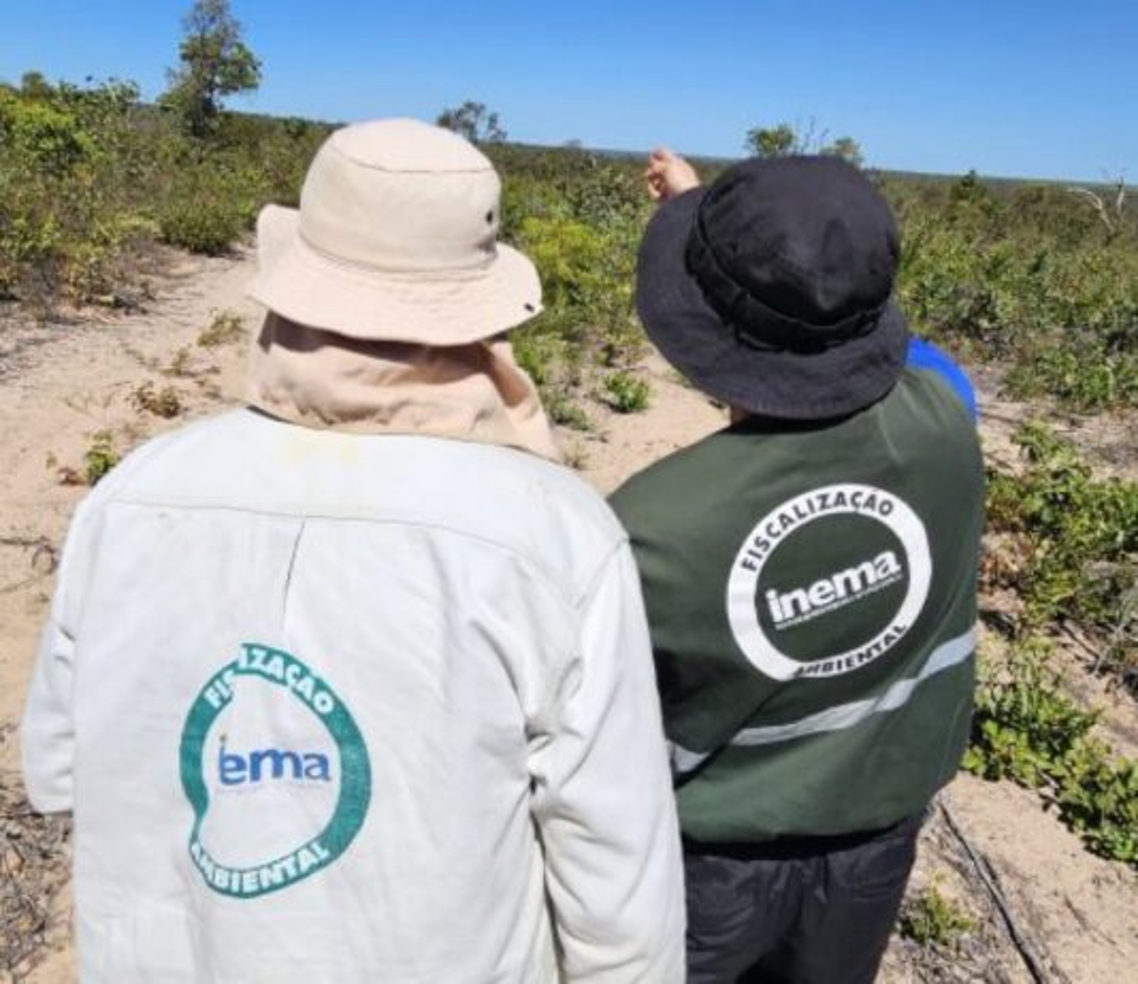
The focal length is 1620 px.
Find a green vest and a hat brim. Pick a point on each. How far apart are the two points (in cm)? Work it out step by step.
Green vest: at (813, 614), depth ≈ 193.8 cm
Hat brim: at (388, 292), depth ≈ 163.3 cm
Gap across the image ≈ 58.7 cm
Depth gap = 193.8 - 163.3 = 30.5 cm
Total distance = sqrt(gap across the image^2 + depth gap^2) = sqrt(58.7^2 + 30.5^2) = 66.2 cm
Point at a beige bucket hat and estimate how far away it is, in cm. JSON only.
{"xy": [395, 241], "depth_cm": 164.1}
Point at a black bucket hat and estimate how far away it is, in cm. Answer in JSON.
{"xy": [778, 288], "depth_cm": 184.6}
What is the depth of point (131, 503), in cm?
167.8
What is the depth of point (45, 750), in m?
1.950
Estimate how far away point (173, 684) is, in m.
1.675
